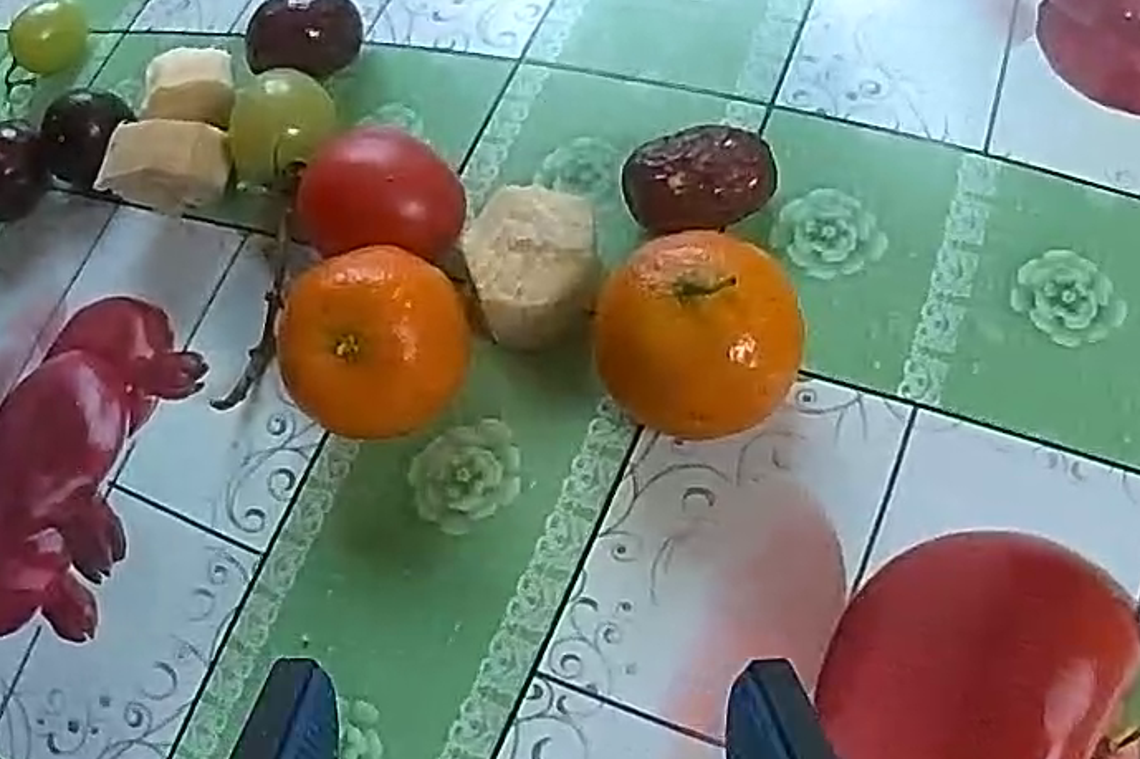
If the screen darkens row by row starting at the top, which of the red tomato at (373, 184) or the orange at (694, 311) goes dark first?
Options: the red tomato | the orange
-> the red tomato
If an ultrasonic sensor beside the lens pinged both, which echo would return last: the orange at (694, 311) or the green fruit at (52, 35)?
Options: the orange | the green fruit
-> the green fruit
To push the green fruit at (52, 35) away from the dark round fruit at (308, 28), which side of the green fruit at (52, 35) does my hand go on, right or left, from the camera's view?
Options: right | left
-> right
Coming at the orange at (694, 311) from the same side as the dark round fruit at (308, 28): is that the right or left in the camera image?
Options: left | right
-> left
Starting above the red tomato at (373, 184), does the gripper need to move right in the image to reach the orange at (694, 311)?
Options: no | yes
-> yes
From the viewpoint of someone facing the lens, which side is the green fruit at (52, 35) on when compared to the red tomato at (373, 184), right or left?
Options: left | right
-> right
